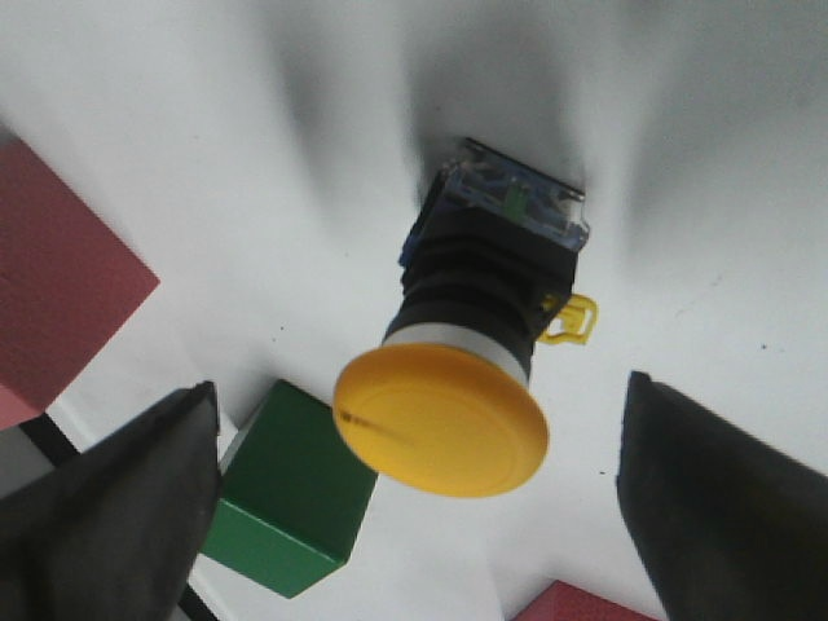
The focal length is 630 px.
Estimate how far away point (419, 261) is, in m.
0.130
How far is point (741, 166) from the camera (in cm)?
13.6
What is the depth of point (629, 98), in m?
0.133
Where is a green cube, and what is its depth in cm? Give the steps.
Location: (298, 490)
Edge pixels: (225, 457), (358, 528)
Size in pixels = sqrt((358 - 225)**2 + (528 - 457)**2) = 151 px
Real size ~ 5.0 cm
Distance = focal length * real size / size in pixels = 630 * 5.0 / 151 = 20.9 cm
